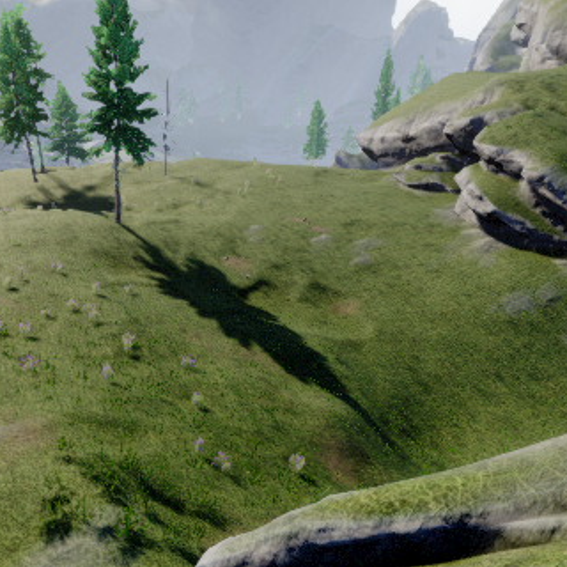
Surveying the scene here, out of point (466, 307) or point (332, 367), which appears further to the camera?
point (466, 307)

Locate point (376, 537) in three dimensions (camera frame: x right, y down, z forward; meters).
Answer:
(0.75, 2.09, 4.61)

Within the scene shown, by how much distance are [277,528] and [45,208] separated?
149 feet

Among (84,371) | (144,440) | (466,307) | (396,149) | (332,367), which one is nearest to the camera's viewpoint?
(144,440)

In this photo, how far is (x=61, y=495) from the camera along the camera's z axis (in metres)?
12.3

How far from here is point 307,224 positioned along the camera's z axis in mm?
42551

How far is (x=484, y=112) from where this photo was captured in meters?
49.9

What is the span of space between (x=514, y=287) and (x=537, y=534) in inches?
1299

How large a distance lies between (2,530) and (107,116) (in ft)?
93.9

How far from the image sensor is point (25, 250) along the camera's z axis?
31639mm

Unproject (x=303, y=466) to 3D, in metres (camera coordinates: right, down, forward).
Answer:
(0.67, 6.50, 19.71)

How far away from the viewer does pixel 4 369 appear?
18.1 metres

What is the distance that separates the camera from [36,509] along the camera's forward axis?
11937mm

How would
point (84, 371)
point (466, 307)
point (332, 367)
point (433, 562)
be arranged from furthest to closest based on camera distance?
point (466, 307) > point (332, 367) > point (84, 371) > point (433, 562)

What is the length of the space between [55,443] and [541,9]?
7084cm

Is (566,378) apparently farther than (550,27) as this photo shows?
No

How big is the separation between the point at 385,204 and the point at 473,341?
54.6 ft

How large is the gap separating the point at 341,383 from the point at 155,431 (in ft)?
38.9

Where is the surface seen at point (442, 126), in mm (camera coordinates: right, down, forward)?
(13129, -13150, 55581)

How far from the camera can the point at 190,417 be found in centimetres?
2000

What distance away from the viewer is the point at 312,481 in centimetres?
1954

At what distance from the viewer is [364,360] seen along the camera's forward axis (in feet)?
98.5
